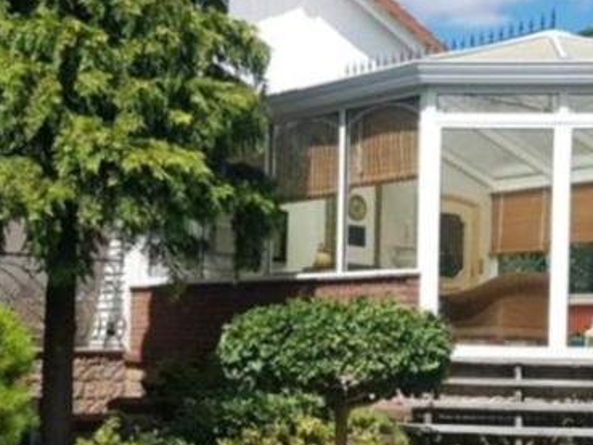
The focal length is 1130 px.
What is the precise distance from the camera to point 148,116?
9.58 m

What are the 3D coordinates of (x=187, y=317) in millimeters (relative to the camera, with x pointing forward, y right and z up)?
(13271, -1251, -1105)

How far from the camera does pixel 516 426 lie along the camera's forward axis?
9446 millimetres

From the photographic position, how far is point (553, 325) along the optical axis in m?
10.6

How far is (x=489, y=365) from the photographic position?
1035cm

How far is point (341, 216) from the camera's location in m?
11.8

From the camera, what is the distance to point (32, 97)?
9.33 metres

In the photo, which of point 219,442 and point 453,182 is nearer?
point 219,442

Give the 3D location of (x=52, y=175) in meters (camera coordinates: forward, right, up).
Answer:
(9.50, -1.96, 0.36)

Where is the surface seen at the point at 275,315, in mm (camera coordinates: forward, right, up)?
(8093, -143, -665)

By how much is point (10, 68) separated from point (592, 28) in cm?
2349

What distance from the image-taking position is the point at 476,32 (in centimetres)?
1204

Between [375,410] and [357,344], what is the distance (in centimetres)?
223

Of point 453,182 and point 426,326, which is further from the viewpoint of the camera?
point 453,182

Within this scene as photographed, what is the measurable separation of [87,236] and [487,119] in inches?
151

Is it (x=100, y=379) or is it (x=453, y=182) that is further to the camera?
(x=100, y=379)

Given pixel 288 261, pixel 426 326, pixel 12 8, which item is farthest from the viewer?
pixel 288 261

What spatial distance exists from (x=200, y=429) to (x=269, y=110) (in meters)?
3.96

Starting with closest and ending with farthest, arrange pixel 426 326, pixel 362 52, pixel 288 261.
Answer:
pixel 426 326 < pixel 288 261 < pixel 362 52

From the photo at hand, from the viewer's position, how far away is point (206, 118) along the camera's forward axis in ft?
32.3

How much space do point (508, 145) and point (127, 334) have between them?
18.5ft

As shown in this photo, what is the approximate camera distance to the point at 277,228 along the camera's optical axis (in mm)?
10971

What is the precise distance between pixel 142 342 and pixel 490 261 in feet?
15.7
